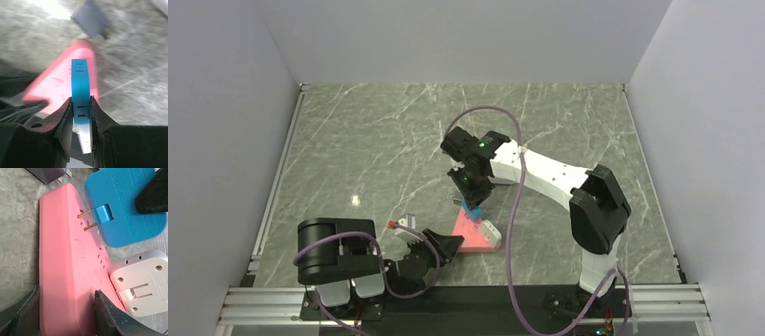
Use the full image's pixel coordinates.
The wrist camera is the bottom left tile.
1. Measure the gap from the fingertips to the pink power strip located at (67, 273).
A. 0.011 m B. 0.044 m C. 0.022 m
C
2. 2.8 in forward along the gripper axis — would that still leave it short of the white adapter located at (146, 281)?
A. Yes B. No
B
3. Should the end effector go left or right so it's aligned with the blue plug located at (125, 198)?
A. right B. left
A
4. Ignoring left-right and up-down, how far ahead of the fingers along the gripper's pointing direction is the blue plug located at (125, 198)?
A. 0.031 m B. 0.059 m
B
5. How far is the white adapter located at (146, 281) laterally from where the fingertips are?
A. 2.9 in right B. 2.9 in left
A
